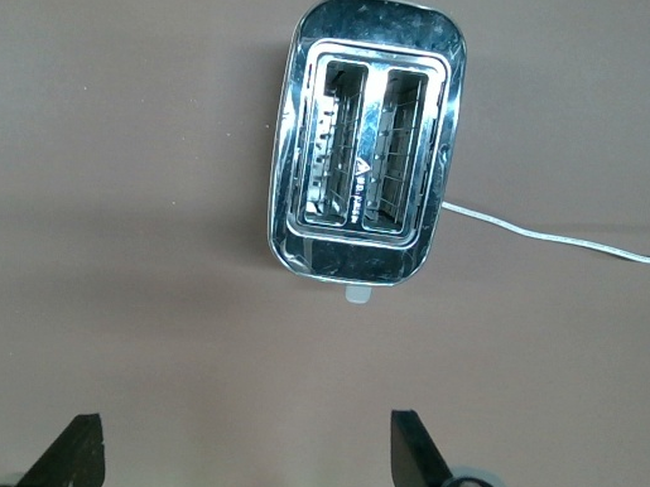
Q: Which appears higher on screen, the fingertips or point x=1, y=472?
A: The fingertips
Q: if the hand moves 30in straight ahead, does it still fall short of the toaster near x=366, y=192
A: Nope
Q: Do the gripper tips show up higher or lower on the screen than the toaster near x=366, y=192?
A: Lower
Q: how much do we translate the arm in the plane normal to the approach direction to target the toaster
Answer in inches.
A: right 3.6, then up 2.9
